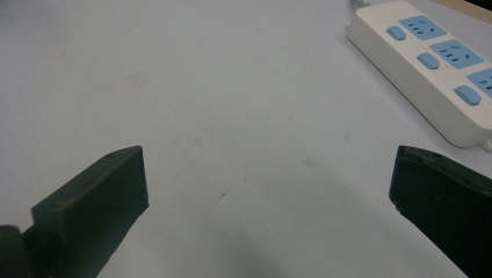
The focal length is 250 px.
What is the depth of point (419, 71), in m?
0.21
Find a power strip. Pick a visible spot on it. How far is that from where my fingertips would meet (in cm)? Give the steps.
Where the fingertips would meet: pixel (265, 153), depth ≈ 11.2 cm
Power strip: pixel (438, 72), depth ≈ 21.1 cm
Ahead = object depth - fingertip depth = 21.1 - 11.2 = 9.9 cm
Right of the fingertips ≈ 15.4 cm
Down from the fingertips ≈ -6.3 cm
Distance = √(ahead² + right² + down²) = √(9.9² + 15.4² + (-6.3)²) = 19.4 cm
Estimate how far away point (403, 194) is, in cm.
8.5
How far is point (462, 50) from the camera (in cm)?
22.8
